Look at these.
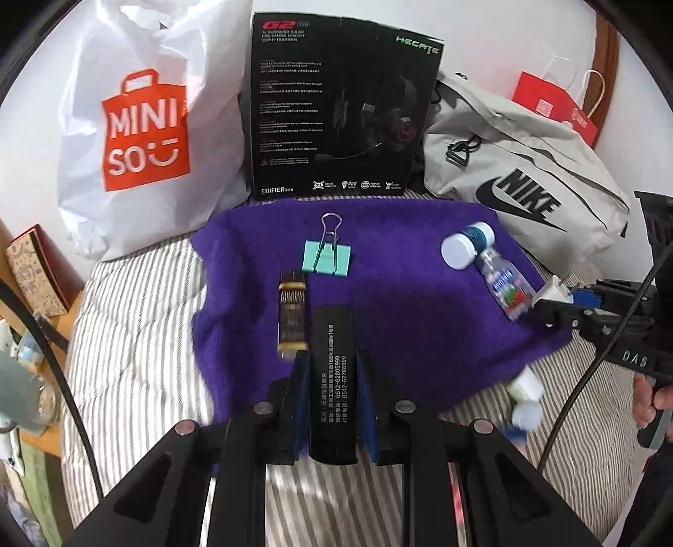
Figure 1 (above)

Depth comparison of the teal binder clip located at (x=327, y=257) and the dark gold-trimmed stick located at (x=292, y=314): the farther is the teal binder clip.
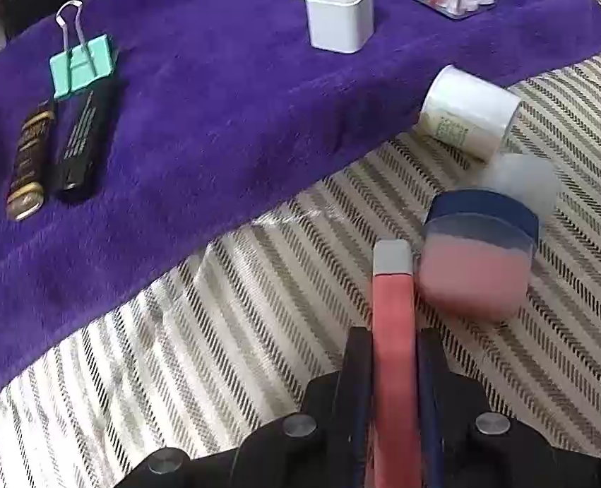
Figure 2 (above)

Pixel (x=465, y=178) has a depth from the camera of 15.3 cm.
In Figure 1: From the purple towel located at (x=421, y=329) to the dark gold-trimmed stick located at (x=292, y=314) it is 10.9 cm.
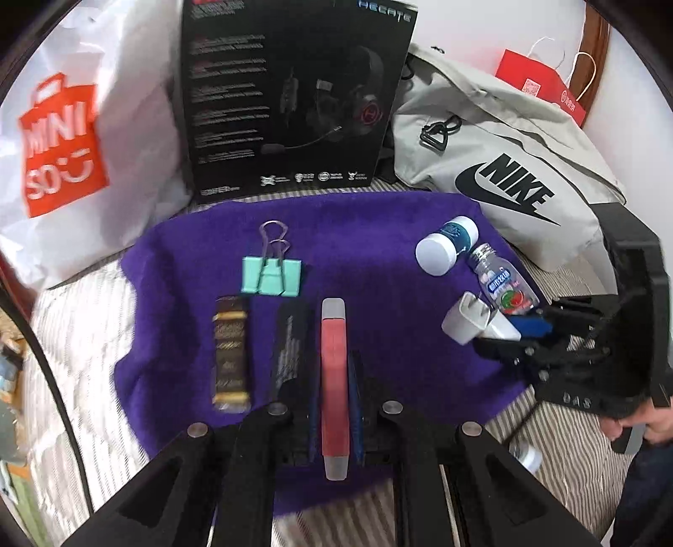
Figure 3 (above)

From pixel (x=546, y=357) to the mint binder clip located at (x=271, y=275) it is 20.2 cm.
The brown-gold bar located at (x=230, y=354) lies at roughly 14.9 cm from the camera.
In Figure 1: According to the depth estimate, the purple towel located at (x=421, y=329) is 21.3 cm from the camera.
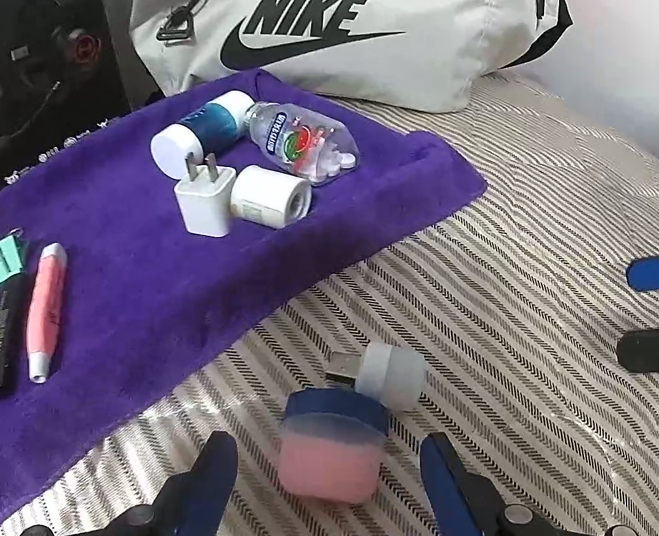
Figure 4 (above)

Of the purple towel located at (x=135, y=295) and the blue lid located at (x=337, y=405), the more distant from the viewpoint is the purple towel.
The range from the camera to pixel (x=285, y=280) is 16.1 cm.
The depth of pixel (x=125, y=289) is 17.6 cm.
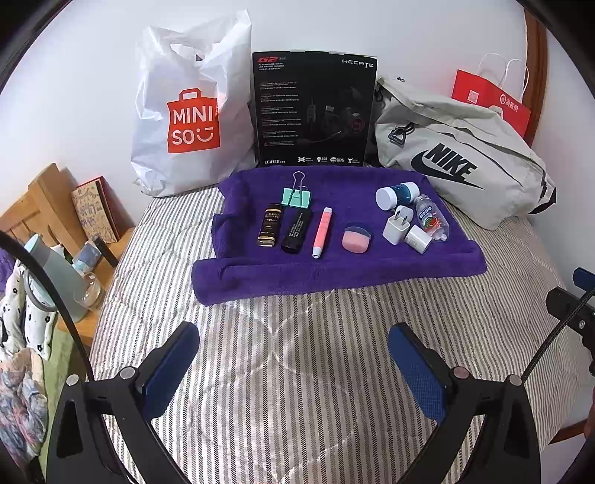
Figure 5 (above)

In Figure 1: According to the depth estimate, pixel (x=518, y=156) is 24.9 cm from the camera.
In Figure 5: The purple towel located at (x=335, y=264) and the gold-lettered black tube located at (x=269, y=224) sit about 11.8 cm from each other.
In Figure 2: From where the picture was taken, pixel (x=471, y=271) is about 11.7 cm away.
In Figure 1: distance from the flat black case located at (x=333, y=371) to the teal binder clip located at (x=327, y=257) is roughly 13.6 cm
